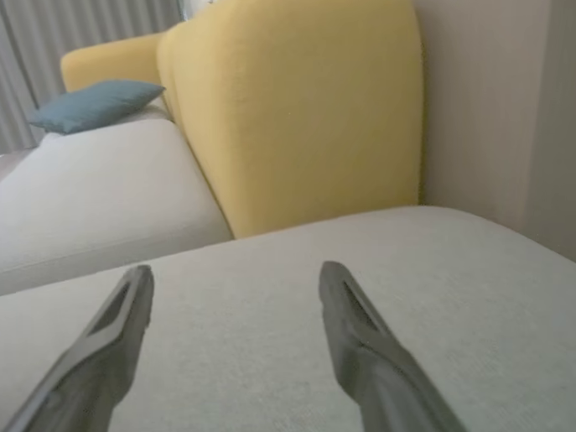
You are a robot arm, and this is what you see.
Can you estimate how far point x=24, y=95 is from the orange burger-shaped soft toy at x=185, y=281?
No orange burger-shaped soft toy in this image.
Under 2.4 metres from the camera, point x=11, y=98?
No.
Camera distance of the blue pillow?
About 1.6 metres.
